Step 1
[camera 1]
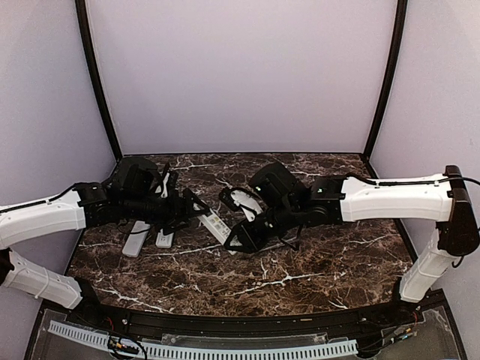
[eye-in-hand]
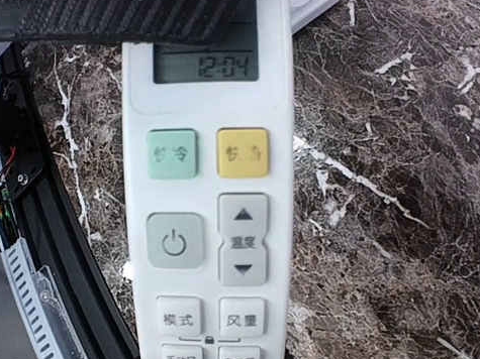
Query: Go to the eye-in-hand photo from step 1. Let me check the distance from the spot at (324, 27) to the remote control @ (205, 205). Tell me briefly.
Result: About 0.282 meters.
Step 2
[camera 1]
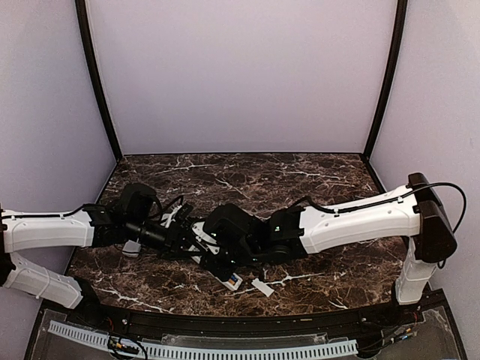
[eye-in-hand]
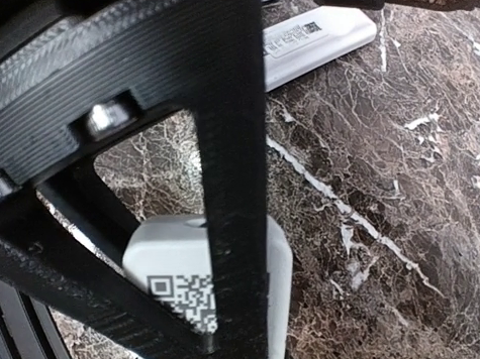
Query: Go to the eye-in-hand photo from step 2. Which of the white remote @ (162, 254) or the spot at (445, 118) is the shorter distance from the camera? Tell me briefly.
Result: Looks like the white remote @ (162, 254).
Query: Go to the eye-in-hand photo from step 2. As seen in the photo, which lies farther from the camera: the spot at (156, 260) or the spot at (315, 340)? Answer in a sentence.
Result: The spot at (315, 340) is more distant.
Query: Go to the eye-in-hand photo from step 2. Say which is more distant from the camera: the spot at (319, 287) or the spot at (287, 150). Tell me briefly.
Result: the spot at (287, 150)
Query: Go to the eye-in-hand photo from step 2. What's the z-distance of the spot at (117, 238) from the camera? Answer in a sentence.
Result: Its depth is about 0.085 meters.
